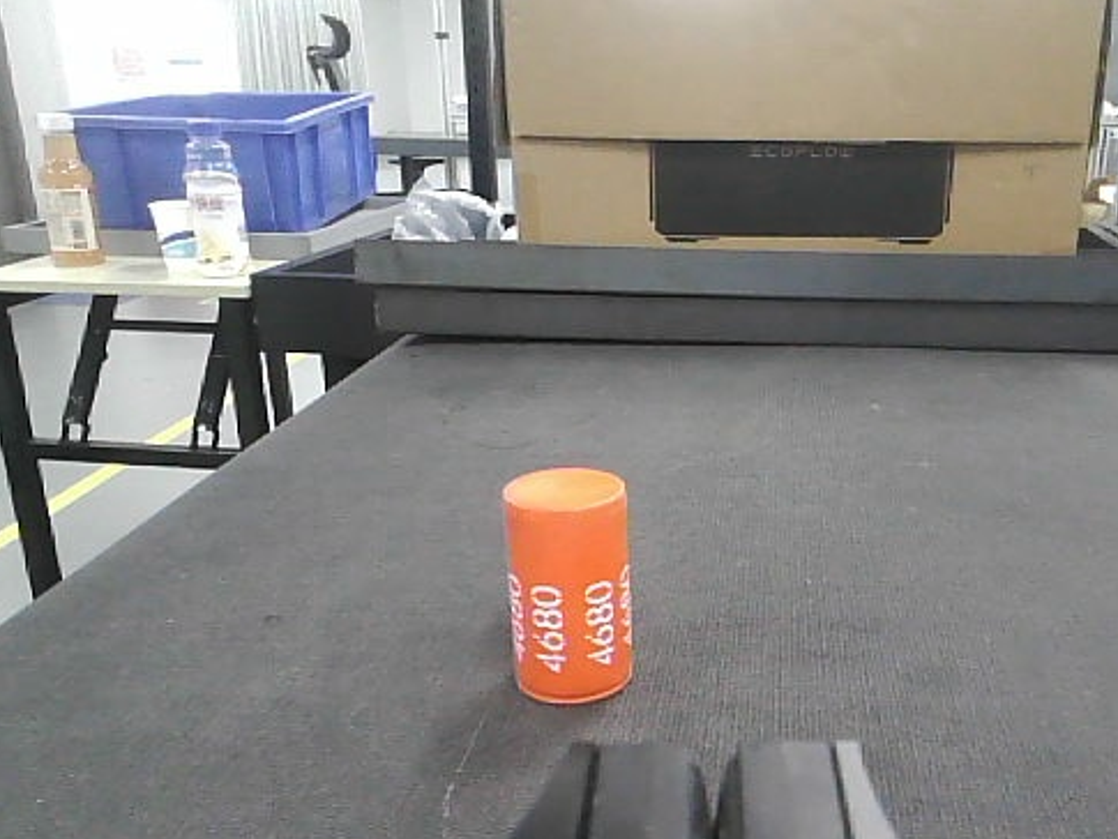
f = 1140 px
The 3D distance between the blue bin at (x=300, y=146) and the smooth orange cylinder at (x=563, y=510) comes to 132.1 cm.
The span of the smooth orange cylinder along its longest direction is 8.8 cm.
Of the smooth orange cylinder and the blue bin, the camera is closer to the smooth orange cylinder.
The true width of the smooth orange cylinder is 4.5 cm.
